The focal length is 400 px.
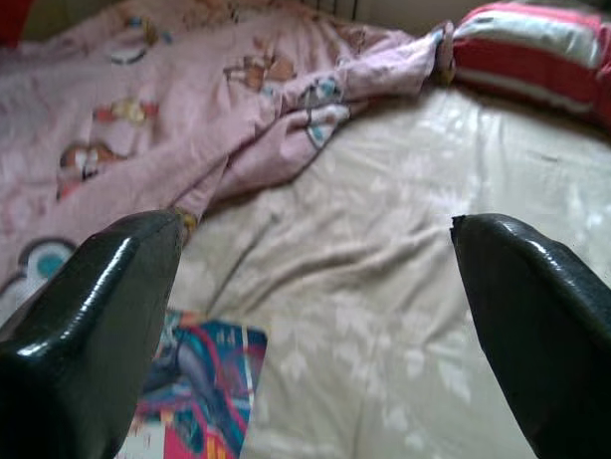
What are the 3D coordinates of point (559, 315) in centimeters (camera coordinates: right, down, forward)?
(4.1, 1.4, 6.4)

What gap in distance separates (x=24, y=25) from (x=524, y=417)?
42.02 inches

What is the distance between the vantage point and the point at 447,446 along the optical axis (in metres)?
0.362

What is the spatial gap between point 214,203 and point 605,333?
1.709ft

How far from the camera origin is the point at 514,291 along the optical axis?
0.076m

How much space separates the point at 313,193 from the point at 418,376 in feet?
1.035

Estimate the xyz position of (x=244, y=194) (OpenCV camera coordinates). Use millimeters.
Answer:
(-91, -51, 588)

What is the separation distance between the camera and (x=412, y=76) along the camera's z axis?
0.885 m

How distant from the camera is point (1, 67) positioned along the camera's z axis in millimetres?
753

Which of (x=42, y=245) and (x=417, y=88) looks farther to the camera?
(x=417, y=88)

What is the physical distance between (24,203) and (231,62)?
0.621 metres

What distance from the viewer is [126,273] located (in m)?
0.068

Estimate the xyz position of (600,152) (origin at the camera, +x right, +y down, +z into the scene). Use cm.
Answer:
(61.1, -15.9, 82.4)

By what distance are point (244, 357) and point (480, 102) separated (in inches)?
34.06

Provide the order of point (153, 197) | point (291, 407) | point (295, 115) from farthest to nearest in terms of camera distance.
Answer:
point (295, 115) > point (153, 197) > point (291, 407)

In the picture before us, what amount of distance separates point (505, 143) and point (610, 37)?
0.347 m

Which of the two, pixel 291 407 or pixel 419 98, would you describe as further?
pixel 419 98

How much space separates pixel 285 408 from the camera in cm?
36.7

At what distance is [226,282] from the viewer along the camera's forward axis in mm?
467

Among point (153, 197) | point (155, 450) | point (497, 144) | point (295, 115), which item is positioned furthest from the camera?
point (497, 144)

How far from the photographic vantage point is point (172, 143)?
1.818 feet

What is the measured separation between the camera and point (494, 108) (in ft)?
3.089

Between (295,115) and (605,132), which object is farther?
(605,132)
